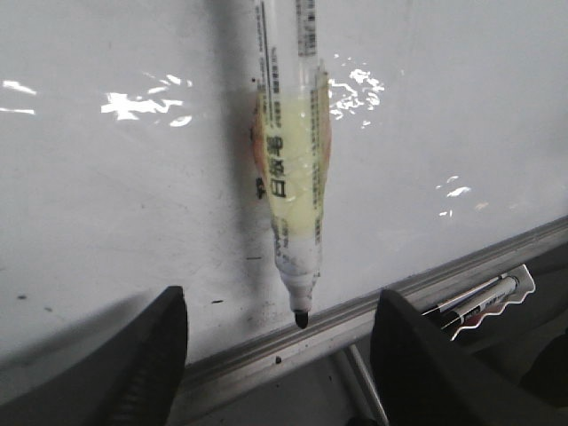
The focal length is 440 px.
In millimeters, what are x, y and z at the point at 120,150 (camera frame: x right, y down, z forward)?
(-46, -12, 122)

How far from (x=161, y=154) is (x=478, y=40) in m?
0.152

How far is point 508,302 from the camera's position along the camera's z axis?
1.568ft

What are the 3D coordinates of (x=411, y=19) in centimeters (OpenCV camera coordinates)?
(4.9, -6.8, 17.1)

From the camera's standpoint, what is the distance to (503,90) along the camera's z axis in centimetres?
21.9

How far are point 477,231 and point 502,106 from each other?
0.224 ft

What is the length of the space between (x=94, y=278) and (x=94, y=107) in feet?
0.160

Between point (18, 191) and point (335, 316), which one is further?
point (335, 316)

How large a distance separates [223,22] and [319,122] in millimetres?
41

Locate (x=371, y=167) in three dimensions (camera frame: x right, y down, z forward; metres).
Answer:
(0.036, -0.012, 0.181)

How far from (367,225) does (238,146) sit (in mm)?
75

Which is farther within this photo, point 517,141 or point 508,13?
point 517,141

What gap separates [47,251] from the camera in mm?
119

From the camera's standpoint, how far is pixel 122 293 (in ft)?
0.440

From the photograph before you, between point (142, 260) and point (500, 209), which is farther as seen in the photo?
point (500, 209)

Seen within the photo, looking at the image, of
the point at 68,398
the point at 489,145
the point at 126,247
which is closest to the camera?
the point at 68,398

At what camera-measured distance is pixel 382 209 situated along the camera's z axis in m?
0.192

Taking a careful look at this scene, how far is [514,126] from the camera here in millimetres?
234

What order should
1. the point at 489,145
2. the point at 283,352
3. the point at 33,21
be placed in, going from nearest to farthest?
the point at 33,21
the point at 283,352
the point at 489,145

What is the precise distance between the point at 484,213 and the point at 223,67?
0.576ft

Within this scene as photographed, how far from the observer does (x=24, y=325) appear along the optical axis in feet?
0.396

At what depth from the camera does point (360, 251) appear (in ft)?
0.628

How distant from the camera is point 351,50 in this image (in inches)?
6.23
